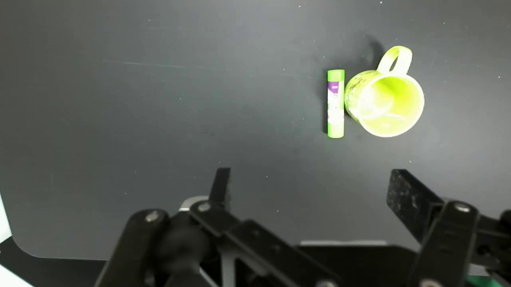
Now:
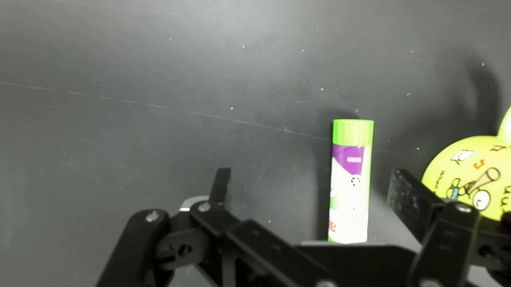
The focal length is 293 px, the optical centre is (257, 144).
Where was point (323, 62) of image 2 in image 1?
[323, 44]
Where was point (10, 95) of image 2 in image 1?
[187, 72]
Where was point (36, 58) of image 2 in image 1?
[198, 54]
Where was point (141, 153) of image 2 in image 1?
[245, 92]
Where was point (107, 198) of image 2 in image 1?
[231, 114]
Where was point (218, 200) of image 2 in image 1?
on the gripper
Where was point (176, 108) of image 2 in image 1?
[259, 71]
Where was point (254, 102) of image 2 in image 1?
[294, 65]
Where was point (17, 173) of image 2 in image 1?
[192, 106]
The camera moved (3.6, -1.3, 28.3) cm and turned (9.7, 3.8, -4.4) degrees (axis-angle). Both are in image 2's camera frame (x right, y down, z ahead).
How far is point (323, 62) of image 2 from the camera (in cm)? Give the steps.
In image 1: (323, 44)
Lens distortion: small
With the camera's turn undone = (323, 44) rotated by (-9.7, -3.8, 4.4) degrees = (306, 102)
Parallax in y = 102 - 62 = 40 px
Pixels from centre = 102 - 144 = -42 px
Depth = (focal length * move down - pixels from centre * move ahead) / parallax = (293 * (-1.3) - (-42) * 28.3) / 40 = (-380.9 - (-1188.6)) / 40 = 807.7 / 40 = 20.2 cm
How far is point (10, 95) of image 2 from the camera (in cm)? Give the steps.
In image 1: (187, 72)
Lens distortion: small
With the camera's turn undone = (187, 72) rotated by (-9.7, -3.8, 4.4) degrees = (172, 116)
Parallax in x = 172 - 10 = 162 px
Pixels from centre = 172 - 257 = -85 px
Depth = (focal length * move right - pixels from centre * move ahead) / parallax = (293 * 3.6 - (-85) * 28.3) / 162 = (1054.8 - (-2405.5)) / 162 = 3460.3 / 162 = 21.4 cm
